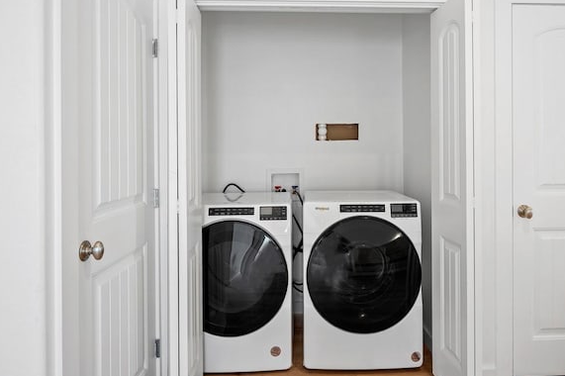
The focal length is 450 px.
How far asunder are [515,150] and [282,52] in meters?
1.66

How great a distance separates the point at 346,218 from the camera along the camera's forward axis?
2367 millimetres

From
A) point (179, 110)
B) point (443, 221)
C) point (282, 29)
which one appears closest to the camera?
point (179, 110)

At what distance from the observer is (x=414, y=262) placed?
2.38 m

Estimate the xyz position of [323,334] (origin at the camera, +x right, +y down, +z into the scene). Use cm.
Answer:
(22, 79, 240)

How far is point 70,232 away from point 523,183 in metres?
2.10

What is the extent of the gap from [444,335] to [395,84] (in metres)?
1.78

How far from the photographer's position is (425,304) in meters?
2.93

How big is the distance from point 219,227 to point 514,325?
1601 mm

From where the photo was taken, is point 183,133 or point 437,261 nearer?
point 183,133

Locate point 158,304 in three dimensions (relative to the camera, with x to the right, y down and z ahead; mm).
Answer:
(-577, 542, 2073)

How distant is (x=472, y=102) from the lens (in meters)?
1.91

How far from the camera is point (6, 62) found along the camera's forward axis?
108 cm

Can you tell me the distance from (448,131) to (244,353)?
5.05 ft

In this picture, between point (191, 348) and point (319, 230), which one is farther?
point (319, 230)

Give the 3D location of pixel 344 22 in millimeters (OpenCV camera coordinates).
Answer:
(443, -1179, 3183)

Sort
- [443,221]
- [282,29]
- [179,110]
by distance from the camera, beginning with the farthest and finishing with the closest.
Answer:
[282,29]
[443,221]
[179,110]

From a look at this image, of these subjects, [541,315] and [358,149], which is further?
[358,149]

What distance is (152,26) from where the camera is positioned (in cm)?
201

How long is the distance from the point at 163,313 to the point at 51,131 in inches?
47.2

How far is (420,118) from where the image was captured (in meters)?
2.83

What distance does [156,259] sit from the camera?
6.78ft

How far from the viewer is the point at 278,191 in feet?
10.4
